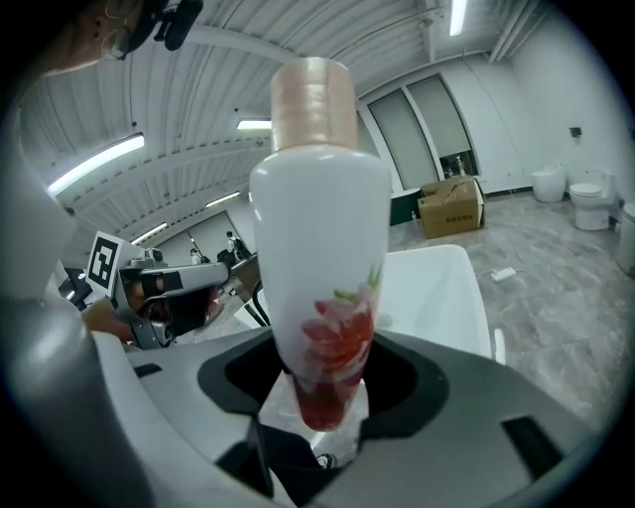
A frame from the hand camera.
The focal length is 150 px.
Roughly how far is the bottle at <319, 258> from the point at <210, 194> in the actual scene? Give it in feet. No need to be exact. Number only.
19
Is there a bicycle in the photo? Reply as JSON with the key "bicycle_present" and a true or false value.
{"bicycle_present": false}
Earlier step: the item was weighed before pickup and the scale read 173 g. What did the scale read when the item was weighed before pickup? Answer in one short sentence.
The scale read 173 g.
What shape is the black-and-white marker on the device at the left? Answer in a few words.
Roughly square
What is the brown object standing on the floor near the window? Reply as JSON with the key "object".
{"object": "cardboard box"}
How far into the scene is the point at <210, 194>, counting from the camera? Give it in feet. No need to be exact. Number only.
13
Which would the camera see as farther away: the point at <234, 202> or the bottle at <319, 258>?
point at <234, 202>
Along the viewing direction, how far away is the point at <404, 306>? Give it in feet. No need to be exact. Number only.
3
